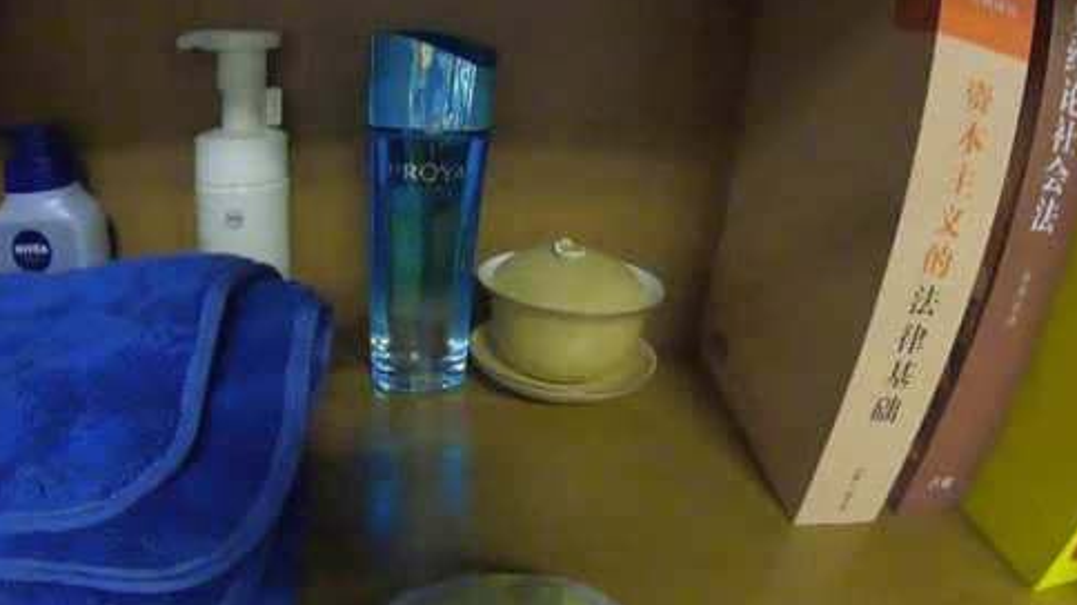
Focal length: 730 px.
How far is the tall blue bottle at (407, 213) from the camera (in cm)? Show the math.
True size ≈ 5.0 cm
Edge pixels: (368, 213), (479, 213)
Size in the image = 479 - 368 = 111 px
Distance from the camera = focal length × true size / size in the image = 730 × 5.0 / 111 = 32.9 cm
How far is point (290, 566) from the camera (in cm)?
20.0
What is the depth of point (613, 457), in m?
0.318
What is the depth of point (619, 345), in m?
0.331
